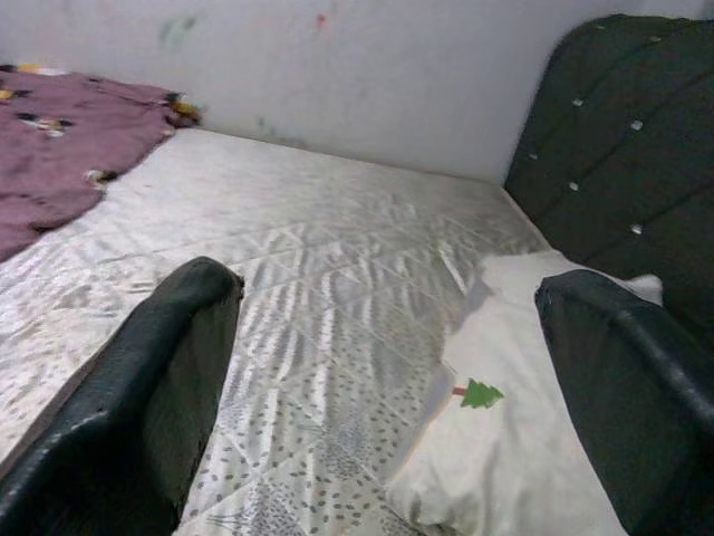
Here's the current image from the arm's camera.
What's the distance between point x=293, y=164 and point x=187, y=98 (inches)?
16.6 in
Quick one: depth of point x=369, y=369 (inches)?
26.0 in
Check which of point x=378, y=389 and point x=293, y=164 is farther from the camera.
point x=293, y=164
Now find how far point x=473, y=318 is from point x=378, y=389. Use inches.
6.4 in
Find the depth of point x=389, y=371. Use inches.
26.2 in
